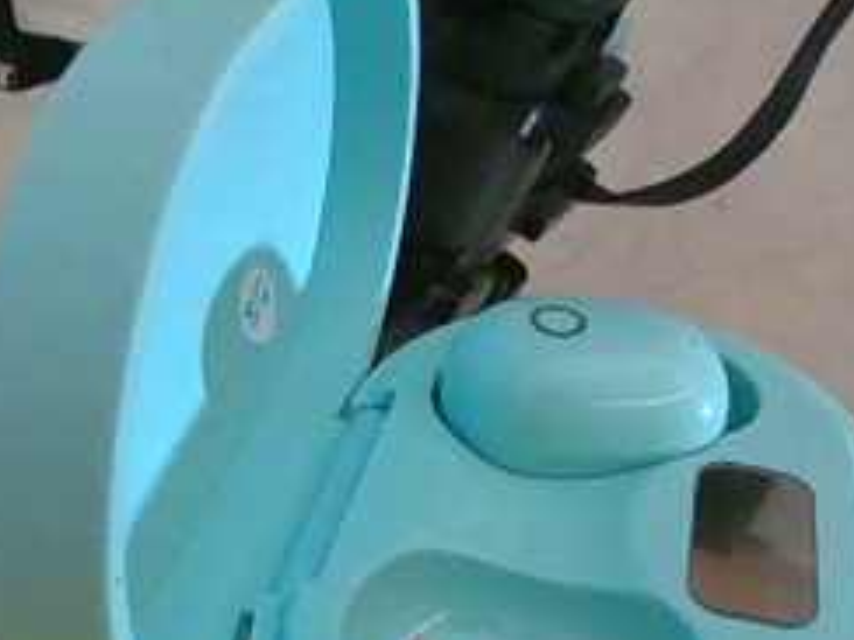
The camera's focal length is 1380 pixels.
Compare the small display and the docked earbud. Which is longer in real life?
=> the docked earbud
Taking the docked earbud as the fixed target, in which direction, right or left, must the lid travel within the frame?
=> right
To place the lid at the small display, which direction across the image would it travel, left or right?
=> right
